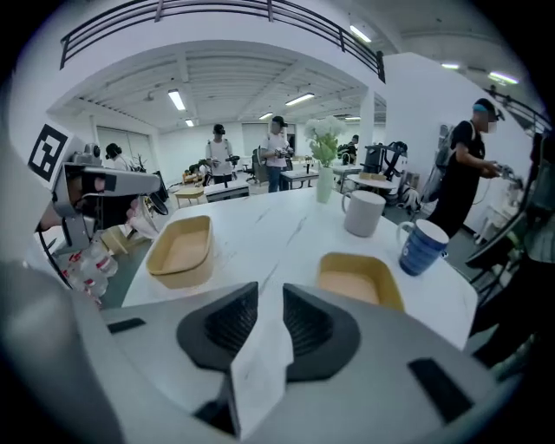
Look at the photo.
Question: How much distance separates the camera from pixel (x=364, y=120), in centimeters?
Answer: 204.5 cm

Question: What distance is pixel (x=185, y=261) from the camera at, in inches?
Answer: 9.0 in

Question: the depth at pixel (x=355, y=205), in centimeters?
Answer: 26.6 cm

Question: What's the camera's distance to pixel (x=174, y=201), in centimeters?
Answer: 348.2 cm

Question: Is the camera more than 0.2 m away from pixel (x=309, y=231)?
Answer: yes

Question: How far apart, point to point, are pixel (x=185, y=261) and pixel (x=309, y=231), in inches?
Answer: 11.3 in

